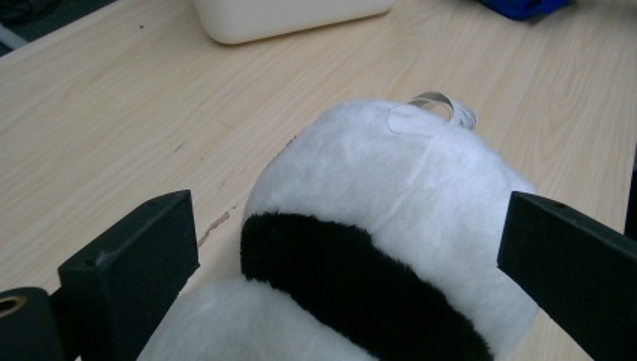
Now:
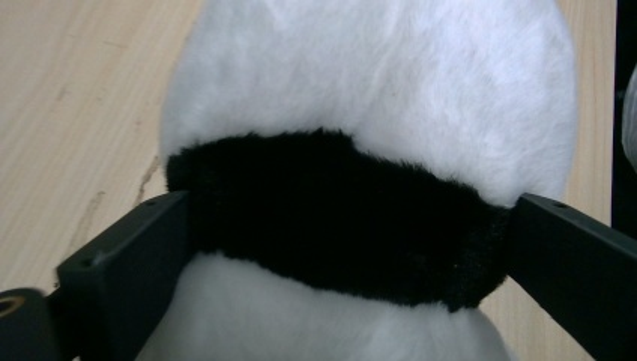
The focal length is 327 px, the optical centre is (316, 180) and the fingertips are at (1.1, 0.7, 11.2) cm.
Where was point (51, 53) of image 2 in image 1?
[183, 119]
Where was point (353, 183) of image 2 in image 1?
[364, 266]
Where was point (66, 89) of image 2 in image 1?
[183, 146]
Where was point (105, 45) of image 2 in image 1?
[220, 124]
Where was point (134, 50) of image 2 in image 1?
[238, 132]
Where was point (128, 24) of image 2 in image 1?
[241, 115]
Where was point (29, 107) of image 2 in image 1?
[154, 150]
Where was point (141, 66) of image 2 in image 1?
[239, 145]
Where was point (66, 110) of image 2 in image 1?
[177, 160]
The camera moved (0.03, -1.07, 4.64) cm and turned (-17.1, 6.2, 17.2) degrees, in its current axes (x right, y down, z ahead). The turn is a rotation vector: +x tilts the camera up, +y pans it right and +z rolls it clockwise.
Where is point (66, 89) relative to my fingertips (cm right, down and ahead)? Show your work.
Same point in image 1: (183, 146)
Lens distortion: small
Corrected for the turn = (183, 146) rotated by (17.1, -6.2, -17.2) degrees = (110, 91)
Shift in x = 110 - 66 = 44 px
Pixels from centre = 110 - 316 = -206 px
Depth = (focal length * move right - pixels from centre * move ahead) / shift = (327 * 0.03 - (-206) * 4.64) / 44 = (9.81 - (-955.84)) / 44 = 965.65 / 44 = 21.9 cm
Right of the camera: about -17.0 cm
Down from the camera: about -6.2 cm
From the fingertips = (right, down, depth) - fingertips = (-17.0, -6.2, 21.9) - (1.1, 0.7, 11.2) = (-18.1, -6.9, 10.7) cm
Would closing now pinch that exact spot? no
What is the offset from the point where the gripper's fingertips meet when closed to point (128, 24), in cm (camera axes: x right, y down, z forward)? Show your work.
Same point in image 1: (241, 115)
Lens distortion: small, but the point shifts too little to triangulate reliably
Estimated depth: about 22.7 cm
Right of the camera: about -13.3 cm
Down from the camera: about -10.9 cm
From the fingertips = (right, down, depth) - fingertips = (-13.3, -10.9, 22.7) - (1.1, 0.7, 11.2) = (-14.4, -11.6, 11.5) cm
Would closing now pinch that exact spot? no
